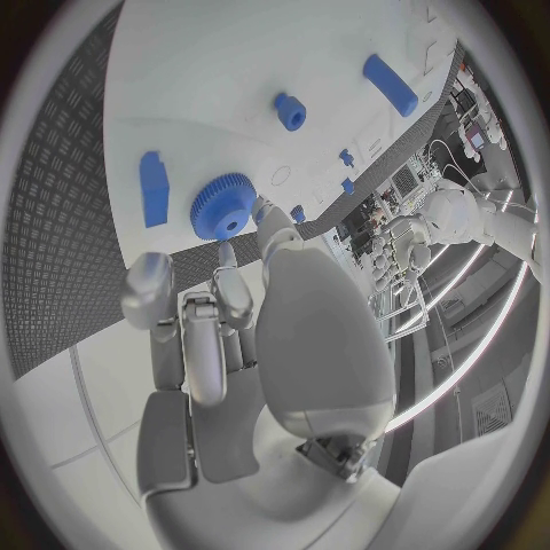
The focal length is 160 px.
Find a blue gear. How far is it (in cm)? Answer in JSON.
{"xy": [222, 209], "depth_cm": 10.9}
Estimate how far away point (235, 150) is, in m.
0.091
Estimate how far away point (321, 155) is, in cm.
15.0
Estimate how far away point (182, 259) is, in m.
0.170
